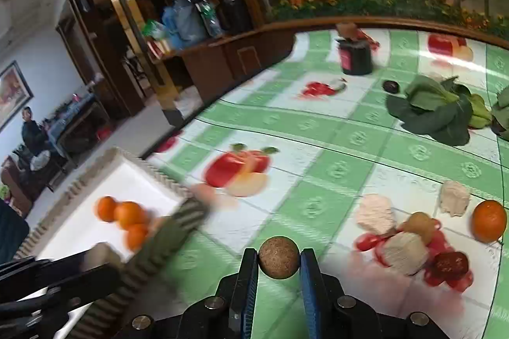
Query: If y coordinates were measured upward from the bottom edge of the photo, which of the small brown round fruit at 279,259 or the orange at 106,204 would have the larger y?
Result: the orange
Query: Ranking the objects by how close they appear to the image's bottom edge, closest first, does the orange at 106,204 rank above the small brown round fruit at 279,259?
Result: no
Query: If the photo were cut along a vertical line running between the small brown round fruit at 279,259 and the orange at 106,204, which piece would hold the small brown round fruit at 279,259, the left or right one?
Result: right
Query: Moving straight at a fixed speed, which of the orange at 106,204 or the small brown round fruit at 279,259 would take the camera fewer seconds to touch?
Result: the small brown round fruit
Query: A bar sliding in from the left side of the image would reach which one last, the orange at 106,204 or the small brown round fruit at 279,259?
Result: the small brown round fruit
